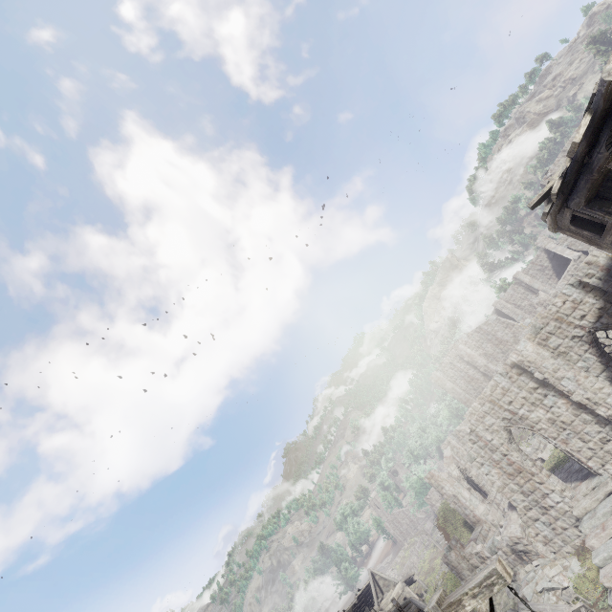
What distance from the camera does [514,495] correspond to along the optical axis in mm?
17250

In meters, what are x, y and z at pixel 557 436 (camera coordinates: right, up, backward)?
(12.85, -6.68, -15.66)

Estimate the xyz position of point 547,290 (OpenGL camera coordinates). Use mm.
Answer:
(30009, 1961, -38031)

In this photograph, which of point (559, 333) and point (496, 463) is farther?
point (496, 463)

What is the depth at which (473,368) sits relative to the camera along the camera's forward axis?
36656 mm

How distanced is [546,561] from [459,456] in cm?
1199

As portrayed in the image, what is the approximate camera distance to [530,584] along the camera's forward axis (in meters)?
16.0

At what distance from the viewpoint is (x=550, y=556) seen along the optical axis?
16.2 m

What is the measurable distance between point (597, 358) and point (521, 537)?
10611 mm

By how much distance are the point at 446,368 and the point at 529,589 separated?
2481 centimetres

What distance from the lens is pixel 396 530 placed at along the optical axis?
75562 mm

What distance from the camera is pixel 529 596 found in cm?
1578

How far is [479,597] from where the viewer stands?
3.86m

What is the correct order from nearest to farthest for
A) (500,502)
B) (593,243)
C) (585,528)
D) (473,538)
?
(593,243), (585,528), (473,538), (500,502)

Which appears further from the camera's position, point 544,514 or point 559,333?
point 544,514

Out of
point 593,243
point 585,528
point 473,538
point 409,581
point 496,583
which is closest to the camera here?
point 496,583

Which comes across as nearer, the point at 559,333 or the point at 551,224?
the point at 551,224

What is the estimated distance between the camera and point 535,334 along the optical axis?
51.9 ft

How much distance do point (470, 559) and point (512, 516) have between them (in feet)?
14.2

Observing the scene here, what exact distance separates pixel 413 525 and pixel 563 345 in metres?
76.1

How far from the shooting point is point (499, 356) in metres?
34.7

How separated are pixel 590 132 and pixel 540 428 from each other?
589 inches

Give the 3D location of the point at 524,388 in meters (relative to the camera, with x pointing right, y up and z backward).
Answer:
(11.72, -4.43, -16.41)
